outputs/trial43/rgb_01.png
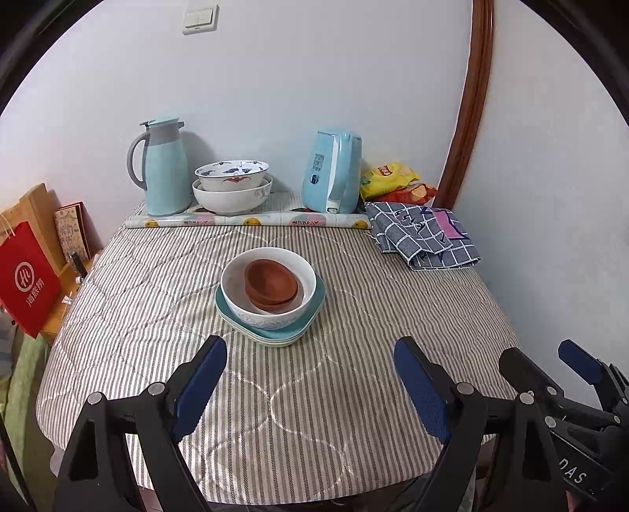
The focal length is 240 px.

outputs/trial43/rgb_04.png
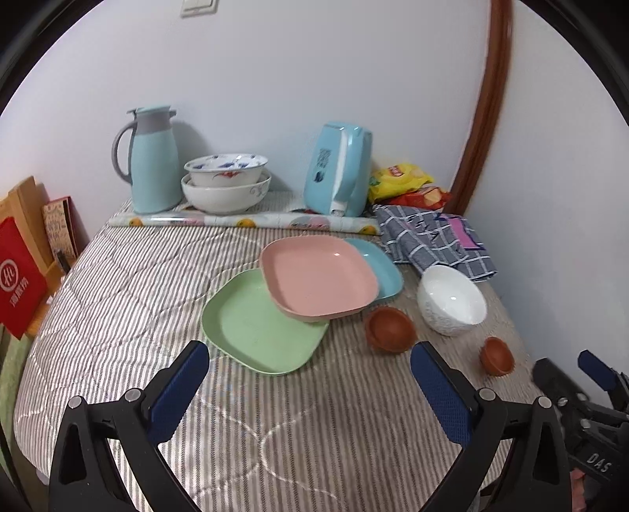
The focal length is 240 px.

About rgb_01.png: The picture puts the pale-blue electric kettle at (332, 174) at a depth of 19.7 inches.
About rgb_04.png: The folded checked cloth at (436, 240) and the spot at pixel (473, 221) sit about 12.2 inches from each other.
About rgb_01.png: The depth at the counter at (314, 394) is 10.6 inches.
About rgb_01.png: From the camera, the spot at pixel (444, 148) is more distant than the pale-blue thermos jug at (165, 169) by 7.3 inches.
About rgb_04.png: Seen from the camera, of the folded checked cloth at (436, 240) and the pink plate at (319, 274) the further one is the folded checked cloth.
